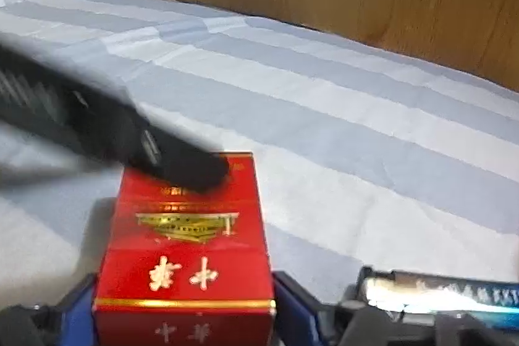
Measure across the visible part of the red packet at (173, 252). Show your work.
Real size ≈ 4.7 cm
Endpoints: (107, 252), (267, 252)
Apparent size = 267 − 107 = 160 px
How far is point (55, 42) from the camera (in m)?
0.430
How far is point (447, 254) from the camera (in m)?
0.180
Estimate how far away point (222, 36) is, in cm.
44.9
